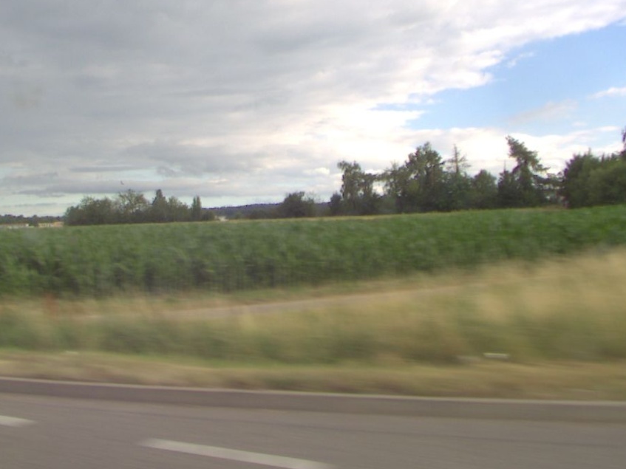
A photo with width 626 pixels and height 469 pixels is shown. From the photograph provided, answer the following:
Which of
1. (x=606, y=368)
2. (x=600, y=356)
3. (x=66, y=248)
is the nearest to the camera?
(x=606, y=368)

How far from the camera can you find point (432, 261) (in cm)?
2676

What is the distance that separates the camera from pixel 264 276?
23.5m

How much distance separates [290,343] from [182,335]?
5.42ft

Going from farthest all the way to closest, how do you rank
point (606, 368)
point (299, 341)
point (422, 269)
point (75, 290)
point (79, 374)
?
point (422, 269) > point (75, 290) > point (299, 341) > point (606, 368) > point (79, 374)

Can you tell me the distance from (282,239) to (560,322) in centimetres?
1619

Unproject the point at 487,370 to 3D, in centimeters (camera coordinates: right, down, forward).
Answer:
(191, 147, 852)

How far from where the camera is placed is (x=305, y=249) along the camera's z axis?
25430 mm

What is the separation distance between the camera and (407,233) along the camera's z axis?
30.9 m

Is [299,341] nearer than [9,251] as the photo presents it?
Yes

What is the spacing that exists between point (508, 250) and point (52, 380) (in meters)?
24.4

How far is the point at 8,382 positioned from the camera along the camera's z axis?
7579 millimetres

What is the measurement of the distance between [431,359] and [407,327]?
604mm

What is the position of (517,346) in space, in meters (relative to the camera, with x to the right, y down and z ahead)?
(2.45, 1.31, 9.34)

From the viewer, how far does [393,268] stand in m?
25.9

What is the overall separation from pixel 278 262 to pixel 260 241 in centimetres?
243

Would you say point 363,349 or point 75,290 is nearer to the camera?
point 363,349

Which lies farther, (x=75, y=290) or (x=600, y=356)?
(x=75, y=290)

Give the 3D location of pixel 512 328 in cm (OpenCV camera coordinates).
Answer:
(240, 111, 939)

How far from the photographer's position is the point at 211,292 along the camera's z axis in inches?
850

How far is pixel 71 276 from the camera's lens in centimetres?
2103

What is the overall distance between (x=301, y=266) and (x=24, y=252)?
29.3 ft

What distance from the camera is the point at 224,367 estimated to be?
8570 mm
